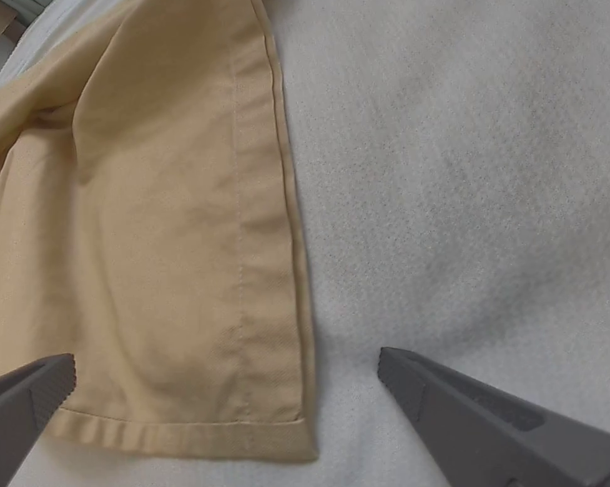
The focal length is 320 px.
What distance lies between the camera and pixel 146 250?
134 millimetres

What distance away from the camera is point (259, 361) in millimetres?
99

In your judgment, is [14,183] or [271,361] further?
[14,183]

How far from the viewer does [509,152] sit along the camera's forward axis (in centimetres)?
8.7

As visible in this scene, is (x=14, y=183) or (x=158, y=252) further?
(x=14, y=183)

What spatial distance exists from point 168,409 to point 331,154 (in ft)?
0.355

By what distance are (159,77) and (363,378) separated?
0.565 feet

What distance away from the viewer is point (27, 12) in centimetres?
76.4

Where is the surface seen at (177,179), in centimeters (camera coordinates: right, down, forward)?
(-5.8, -2.9, 13.9)

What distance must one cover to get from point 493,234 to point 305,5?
140mm

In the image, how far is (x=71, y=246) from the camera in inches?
6.12

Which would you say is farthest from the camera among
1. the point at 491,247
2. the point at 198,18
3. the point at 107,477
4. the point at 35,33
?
the point at 35,33

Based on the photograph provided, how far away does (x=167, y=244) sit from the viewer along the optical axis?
13.0cm

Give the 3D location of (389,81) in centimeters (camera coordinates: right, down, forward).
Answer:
(3.3, -5.7, 11.0)

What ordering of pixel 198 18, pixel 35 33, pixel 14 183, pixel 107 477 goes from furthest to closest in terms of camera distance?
1. pixel 35 33
2. pixel 14 183
3. pixel 198 18
4. pixel 107 477

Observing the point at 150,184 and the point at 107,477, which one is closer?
the point at 107,477

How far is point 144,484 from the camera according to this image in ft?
0.321

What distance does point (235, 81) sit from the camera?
0.463 ft

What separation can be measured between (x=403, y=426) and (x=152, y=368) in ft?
0.293

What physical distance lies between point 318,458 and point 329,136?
0.334 ft

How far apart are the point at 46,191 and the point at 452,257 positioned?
0.217 metres

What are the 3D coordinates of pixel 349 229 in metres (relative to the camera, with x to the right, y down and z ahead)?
(0.014, -0.004, 0.101)

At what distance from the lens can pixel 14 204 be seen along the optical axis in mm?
158
